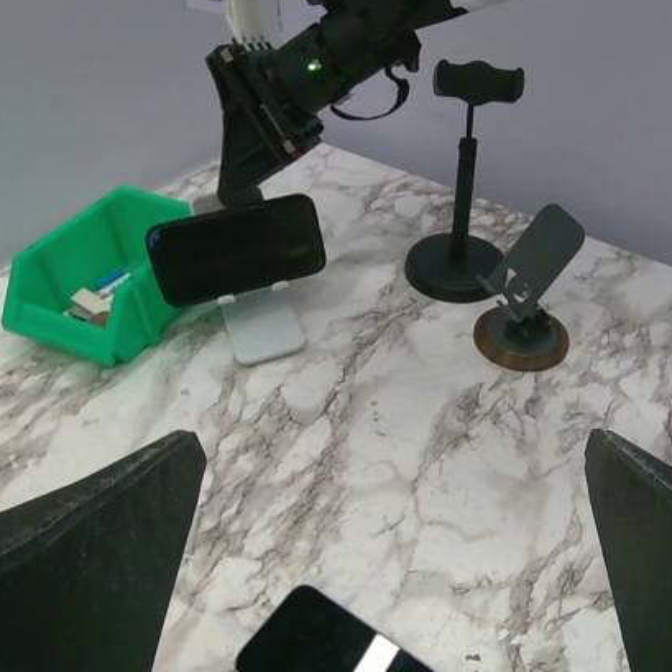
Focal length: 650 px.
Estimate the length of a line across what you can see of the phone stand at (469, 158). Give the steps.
Actual size ≈ 23.1 cm
Edge pixels: (447, 302), (484, 63)
Size in the image = √((484 − 447)² + (302 − 63)²) = 242 px
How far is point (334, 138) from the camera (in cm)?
95.2
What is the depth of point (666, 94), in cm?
67.8
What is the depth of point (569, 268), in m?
0.732
